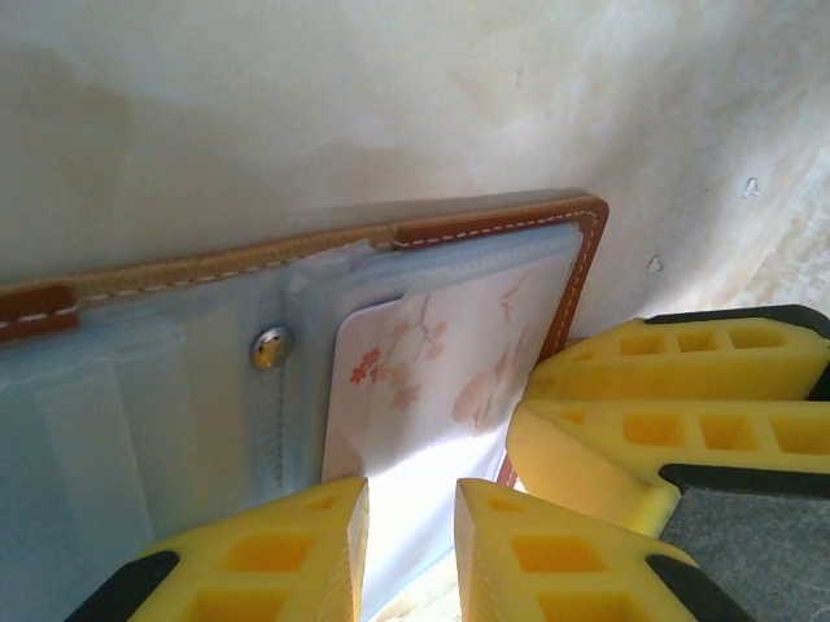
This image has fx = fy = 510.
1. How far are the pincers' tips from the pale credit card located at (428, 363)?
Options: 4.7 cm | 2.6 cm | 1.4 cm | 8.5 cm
2.6 cm
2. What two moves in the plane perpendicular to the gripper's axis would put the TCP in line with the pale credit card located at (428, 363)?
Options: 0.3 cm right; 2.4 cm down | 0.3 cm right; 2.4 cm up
0.3 cm right; 2.4 cm up
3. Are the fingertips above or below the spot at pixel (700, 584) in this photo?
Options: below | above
above
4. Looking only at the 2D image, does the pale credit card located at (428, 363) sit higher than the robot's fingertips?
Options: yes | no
yes
